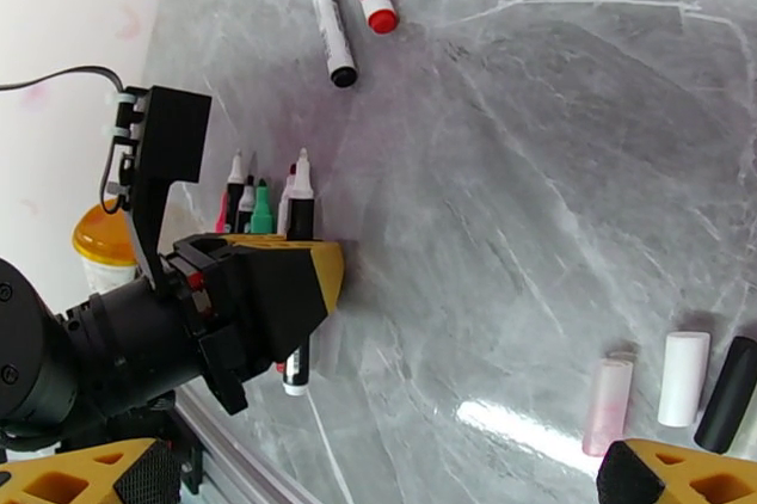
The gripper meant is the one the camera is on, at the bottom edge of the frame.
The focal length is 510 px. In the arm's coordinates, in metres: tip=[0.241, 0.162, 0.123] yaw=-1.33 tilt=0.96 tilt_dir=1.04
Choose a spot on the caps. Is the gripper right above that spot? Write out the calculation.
Caps: at (731, 394)
Where the gripper would land: (604, 387)
Offset right in the image: about 0.049 m
Offset up in the image: about -0.002 m
Image right, in the arm's axes = (cos(yaw), sin(yaw)) = (cos(-1.33), sin(-1.33)) = (0.238, -0.971)
Image up, in the arm's axes = (-sin(yaw), cos(yaw)) = (0.971, 0.238)
Move = offset right * image right + offset up * image up = 0.049 * (0.238, -0.971) + (-0.002) * (0.971, 0.238) = (0.010, -0.048) m
Goal = tip + move = (0.241, 0.162) + (0.010, -0.048) = (0.251, 0.114) m
Distance to move = sqrt(0.010^2 + (-0.048)^2) = 0.049 m
Lined up (within 0.02 m)? 0.049 >= 0.02, so no
